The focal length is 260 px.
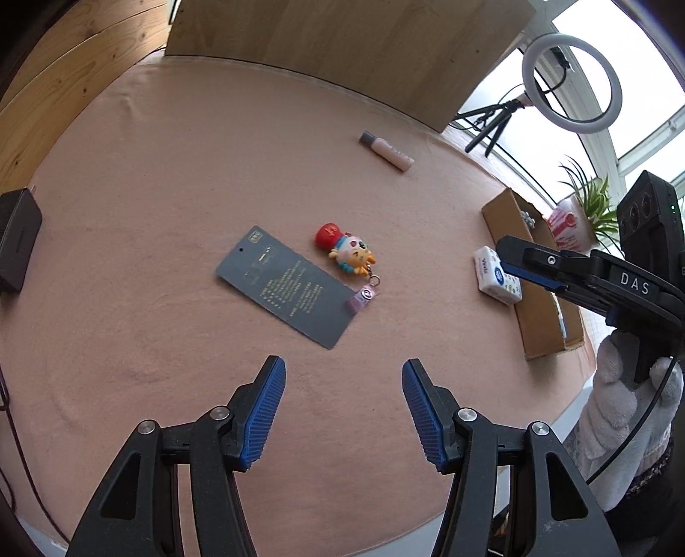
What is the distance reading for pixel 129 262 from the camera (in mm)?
128

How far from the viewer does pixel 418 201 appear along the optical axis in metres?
0.291

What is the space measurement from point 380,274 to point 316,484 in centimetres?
16.8

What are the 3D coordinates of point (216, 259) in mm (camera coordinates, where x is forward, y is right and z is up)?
(159, -84, 21)

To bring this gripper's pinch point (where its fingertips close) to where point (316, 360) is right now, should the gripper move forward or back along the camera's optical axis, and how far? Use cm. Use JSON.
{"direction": "forward", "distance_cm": 3.6}

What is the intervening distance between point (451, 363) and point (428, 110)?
466 mm

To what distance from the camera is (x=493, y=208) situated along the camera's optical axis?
35.4 cm

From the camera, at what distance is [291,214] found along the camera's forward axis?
0.201 metres

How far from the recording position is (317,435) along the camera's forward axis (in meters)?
0.147

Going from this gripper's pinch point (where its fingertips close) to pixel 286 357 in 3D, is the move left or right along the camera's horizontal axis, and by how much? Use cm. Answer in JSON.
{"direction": "left", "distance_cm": 3.5}

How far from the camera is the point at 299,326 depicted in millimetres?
169

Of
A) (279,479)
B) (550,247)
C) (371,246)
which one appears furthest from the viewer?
(550,247)

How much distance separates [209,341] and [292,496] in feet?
0.354

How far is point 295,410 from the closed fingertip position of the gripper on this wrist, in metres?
0.050

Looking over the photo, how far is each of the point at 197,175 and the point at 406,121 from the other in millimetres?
389

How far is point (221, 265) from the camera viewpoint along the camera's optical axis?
0.156 m

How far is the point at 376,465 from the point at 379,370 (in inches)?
2.81

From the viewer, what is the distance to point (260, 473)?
12.2cm

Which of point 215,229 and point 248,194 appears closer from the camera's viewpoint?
point 215,229

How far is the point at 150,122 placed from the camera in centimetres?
16.5

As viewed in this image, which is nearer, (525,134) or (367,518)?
(367,518)

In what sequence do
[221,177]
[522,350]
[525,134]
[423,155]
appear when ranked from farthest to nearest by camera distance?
[525,134]
[423,155]
[522,350]
[221,177]

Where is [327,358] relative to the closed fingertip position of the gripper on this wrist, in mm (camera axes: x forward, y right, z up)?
(40, -11, -9)

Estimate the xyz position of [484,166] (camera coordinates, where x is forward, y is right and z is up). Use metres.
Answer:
(0.519, 0.340, 0.305)

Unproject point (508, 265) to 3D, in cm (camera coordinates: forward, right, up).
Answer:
(13.9, 10.1, 1.7)

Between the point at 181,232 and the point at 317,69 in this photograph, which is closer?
the point at 181,232

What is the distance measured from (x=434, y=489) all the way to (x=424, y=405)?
6.23 inches
